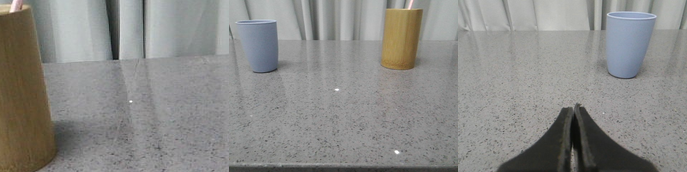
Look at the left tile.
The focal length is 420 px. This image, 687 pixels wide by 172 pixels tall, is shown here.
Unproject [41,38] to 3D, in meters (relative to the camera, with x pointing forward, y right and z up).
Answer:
(0.732, -0.119, 0.078)

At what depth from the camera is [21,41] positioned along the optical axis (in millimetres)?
331

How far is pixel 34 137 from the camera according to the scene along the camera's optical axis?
0.35 metres

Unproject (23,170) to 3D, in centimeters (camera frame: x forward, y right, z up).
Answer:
(35.1, -7.2, -6.8)

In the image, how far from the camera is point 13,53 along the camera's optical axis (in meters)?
0.33

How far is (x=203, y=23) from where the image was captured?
2.268 feet

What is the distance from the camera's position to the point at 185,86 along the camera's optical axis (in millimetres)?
534

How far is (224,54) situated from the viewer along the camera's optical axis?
0.66 metres

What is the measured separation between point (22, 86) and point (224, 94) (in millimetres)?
255

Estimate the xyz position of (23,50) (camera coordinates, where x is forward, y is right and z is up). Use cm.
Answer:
(33.2, -6.7, 2.6)

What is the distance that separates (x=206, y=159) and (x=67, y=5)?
1.371 feet

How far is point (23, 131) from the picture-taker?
342mm

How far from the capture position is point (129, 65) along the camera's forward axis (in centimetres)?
65.6

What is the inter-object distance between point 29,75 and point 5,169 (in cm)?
7.7

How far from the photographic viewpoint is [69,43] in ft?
2.33
